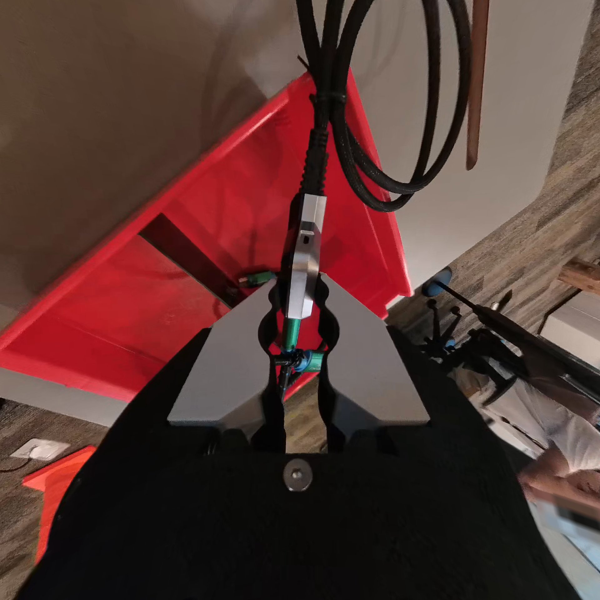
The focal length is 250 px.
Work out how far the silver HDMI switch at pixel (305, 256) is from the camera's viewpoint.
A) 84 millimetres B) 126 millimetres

B)

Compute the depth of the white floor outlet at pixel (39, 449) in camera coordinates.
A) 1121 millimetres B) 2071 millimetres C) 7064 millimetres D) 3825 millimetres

A)

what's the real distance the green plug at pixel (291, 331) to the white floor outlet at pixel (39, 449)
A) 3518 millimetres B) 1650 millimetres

B)

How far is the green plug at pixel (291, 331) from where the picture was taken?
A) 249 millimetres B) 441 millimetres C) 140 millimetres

C)

